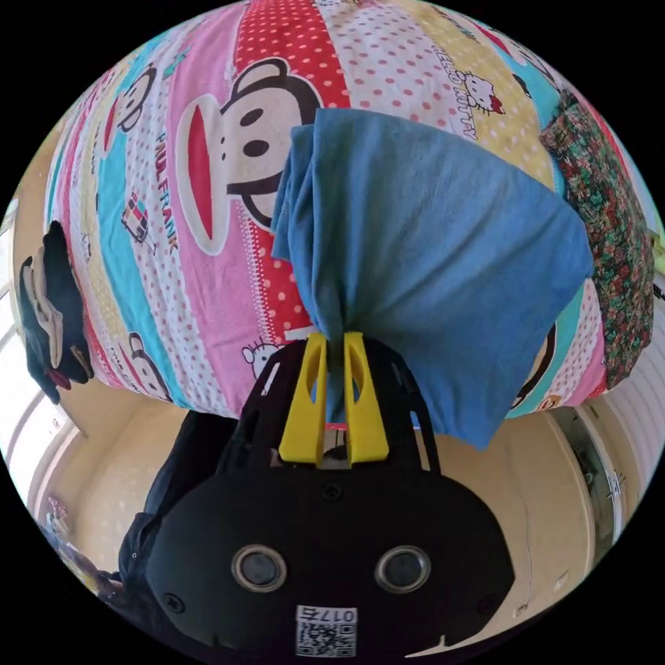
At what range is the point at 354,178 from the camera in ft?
0.285

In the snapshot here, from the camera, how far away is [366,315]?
124 mm

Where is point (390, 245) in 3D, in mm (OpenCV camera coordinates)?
(32, -49, 102)

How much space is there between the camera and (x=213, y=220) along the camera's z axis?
0.119 metres

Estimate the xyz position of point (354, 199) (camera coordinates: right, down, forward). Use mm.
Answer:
(12, -72, 93)

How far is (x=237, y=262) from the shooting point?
12.9 centimetres

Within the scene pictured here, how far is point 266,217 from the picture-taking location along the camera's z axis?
0.111 meters

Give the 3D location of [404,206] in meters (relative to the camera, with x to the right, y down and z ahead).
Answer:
(0.039, -0.068, 0.090)

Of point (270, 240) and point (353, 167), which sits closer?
point (353, 167)

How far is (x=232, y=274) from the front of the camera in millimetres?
134

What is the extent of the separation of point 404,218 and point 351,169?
1.53 inches

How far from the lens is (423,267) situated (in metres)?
0.103

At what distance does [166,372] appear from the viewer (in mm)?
215

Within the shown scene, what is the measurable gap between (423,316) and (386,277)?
1.37 inches

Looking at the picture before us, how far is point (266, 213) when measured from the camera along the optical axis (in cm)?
11.0

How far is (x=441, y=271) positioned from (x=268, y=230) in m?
0.110

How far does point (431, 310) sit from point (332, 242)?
0.238 feet

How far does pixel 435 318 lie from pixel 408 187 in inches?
3.15

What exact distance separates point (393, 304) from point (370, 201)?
2.41 inches
